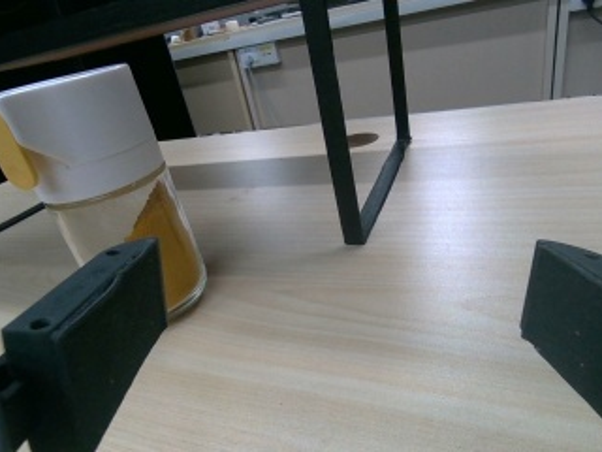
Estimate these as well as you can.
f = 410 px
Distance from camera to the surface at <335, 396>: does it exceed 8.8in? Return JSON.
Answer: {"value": false}
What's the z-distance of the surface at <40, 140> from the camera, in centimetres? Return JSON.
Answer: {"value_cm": 13.4}
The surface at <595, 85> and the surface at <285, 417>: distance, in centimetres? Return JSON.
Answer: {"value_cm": 145.4}
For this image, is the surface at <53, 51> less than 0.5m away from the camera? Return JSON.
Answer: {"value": true}
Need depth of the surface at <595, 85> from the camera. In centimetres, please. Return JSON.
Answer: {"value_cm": 119.1}
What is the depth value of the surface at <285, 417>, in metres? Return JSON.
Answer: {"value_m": 0.130}
